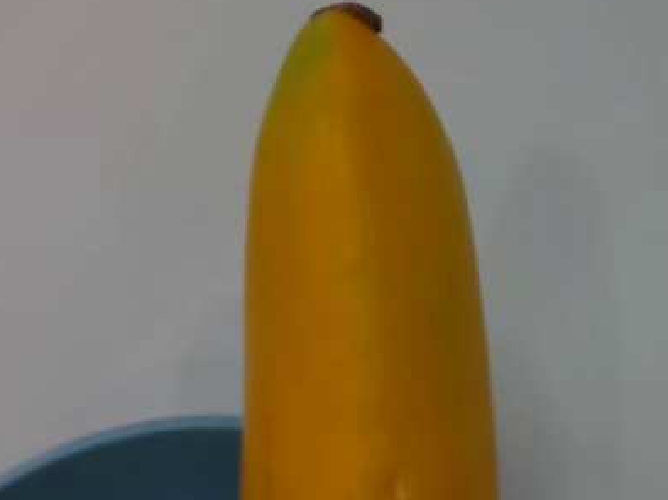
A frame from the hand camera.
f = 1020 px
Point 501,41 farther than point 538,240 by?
Approximately 6.1 centimeters
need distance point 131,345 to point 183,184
Approximately 6.8 centimeters
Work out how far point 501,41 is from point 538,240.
Approximately 9.4 centimeters
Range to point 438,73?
Approximately 36.4 centimeters
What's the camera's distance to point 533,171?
Approximately 32.3 centimeters
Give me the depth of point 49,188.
Approximately 37.6 centimeters
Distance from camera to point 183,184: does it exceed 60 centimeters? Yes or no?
No
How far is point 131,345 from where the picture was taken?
Approximately 31.8 centimeters
